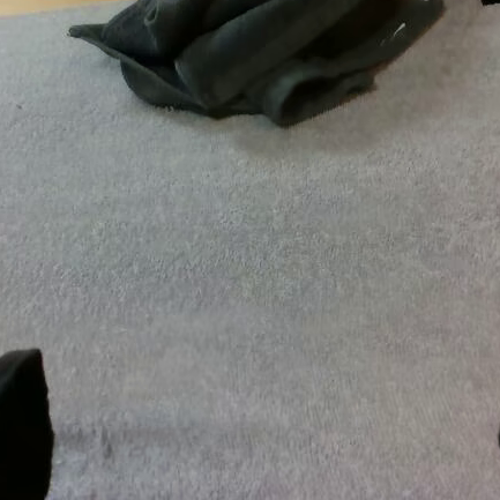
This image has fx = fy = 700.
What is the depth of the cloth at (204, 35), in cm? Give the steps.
Actual span ≈ 26.5 cm
Endpoints: (72, 35), (418, 35)
Apparent span = 418 - 72 = 346 px
Distance = focal length · actual span / apparent span = 700 · 26.5 / 346 = 53.6 cm
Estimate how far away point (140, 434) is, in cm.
36.4
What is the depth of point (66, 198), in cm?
48.3
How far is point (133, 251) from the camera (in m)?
0.44
